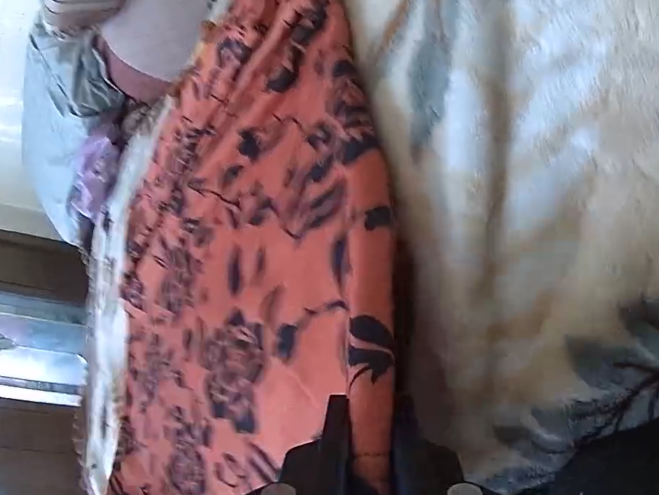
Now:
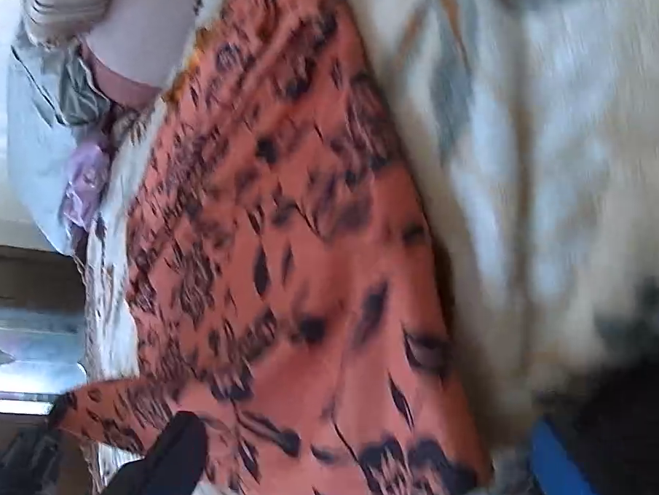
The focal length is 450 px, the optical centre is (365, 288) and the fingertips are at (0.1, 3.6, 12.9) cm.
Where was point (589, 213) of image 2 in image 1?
[570, 214]
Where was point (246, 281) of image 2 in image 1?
[221, 279]
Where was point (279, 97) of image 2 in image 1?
[267, 90]
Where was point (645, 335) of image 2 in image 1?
[634, 366]
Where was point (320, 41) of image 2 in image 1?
[310, 33]
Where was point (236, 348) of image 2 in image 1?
[206, 349]
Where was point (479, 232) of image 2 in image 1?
[446, 235]
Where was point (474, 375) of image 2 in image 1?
[431, 396]
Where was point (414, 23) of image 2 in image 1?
[401, 9]
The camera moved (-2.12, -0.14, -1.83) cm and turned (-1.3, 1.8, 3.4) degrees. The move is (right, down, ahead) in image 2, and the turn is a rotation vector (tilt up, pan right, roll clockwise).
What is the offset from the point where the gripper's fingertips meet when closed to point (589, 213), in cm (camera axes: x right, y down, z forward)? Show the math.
Match in image 1: (570, 214)
Lens distortion: too large to triangulate
Depth by eye ≈ 12.7 cm
Right of the camera ≈ 7.0 cm
Down from the camera ≈ -2.3 cm
From the fingertips = (right, down, depth) - fingertips = (7.0, -2.3, 12.7) - (0.1, 3.6, 12.9) = (6.9, -5.9, -0.2) cm
Between the fingers? no
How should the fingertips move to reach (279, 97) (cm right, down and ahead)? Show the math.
Match in image 1: (267, 90)
Lens distortion: too large to triangulate
Depth by eye ≈ 27.2 cm
Right of the camera ≈ -5.7 cm
Down from the camera ≈ -12.5 cm
From the fingertips = (right, down, depth) - fingertips = (-5.7, -12.5, 27.2) - (0.1, 3.6, 12.9) = (-5.8, -16.1, 14.3) cm
Between the fingers? no
